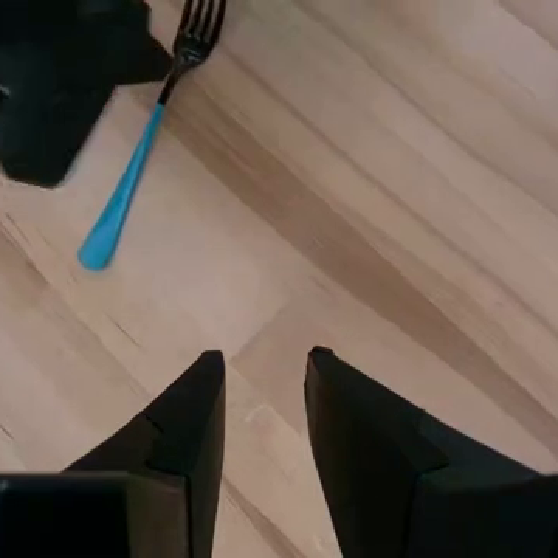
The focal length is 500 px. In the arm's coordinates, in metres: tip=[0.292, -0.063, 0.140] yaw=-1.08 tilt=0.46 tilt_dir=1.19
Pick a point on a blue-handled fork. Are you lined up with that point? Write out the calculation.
Blue-handled fork: pixel (107, 231)
Where the gripper would land: (334, 315)
Offset right in the image: about -0.122 m
Offset up in the image: about 0.044 m
Image right, in the arm's axes = (cos(yaw), sin(yaw)) = (cos(-1.08), sin(-1.08)) = (0.471, -0.882)
Image up, in the arm's axes = (-sin(yaw), cos(yaw)) = (0.882, 0.471)
Move = offset right * image right + offset up * image up = -0.122 * (0.471, -0.882) + 0.044 * (0.882, 0.471) = (-0.019, 0.128) m
Goal = tip + move = (0.292, -0.063) + (-0.019, 0.128) = (0.273, 0.065) m
Distance to move = sqrt((-0.019)^2 + 0.128^2) = 0.129 m
Lined up (within 0.02 m)? 0.129 >= 0.02, so no
